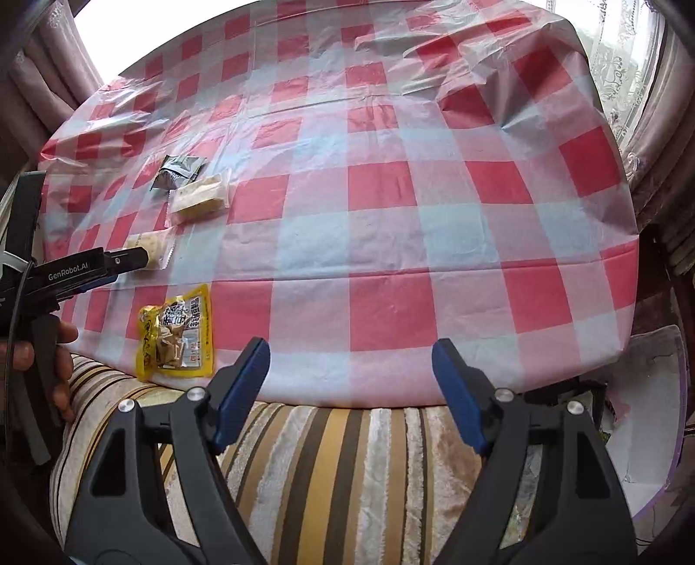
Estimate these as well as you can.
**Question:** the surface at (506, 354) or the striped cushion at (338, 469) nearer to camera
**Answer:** The striped cushion at (338, 469), I think.

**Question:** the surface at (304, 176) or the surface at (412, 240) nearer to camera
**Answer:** The surface at (412, 240), I think.

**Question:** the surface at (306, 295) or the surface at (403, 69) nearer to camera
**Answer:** The surface at (306, 295), I think.

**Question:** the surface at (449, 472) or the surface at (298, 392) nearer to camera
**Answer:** The surface at (449, 472), I think.

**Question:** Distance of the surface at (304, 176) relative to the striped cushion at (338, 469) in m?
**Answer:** It comes to 0.231 m.

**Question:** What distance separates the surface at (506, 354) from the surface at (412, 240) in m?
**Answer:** Close to 0.106 m.

